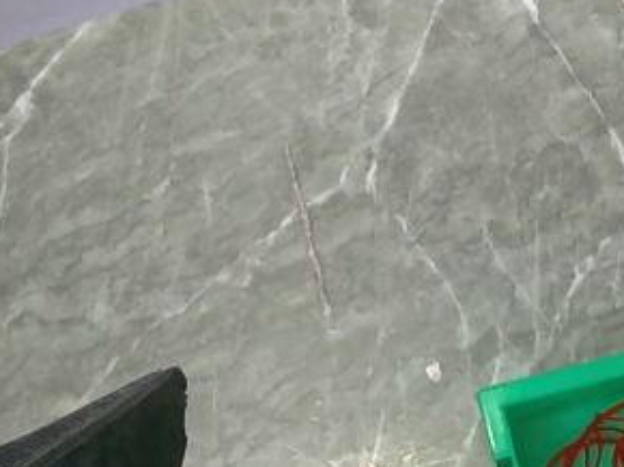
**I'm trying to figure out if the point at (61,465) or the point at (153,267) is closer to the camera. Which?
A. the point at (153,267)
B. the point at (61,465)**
B.

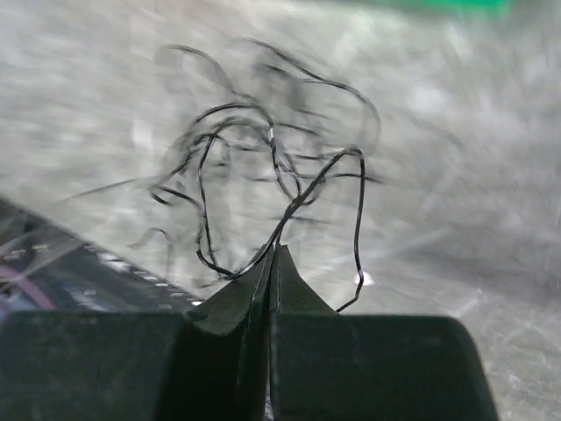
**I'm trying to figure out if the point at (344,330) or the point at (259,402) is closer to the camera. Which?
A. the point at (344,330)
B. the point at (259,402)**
A.

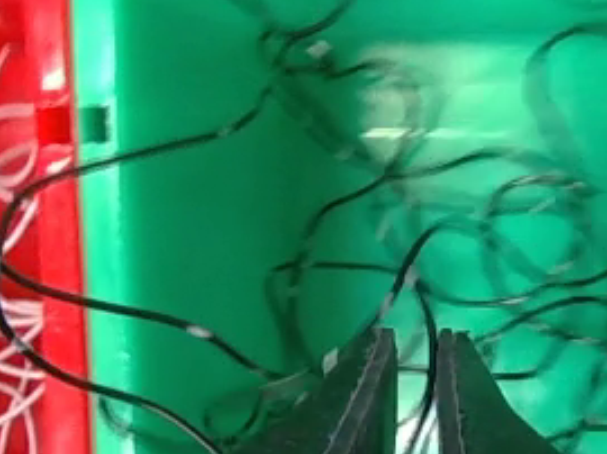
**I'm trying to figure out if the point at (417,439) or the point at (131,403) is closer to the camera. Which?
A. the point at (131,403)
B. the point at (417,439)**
A.

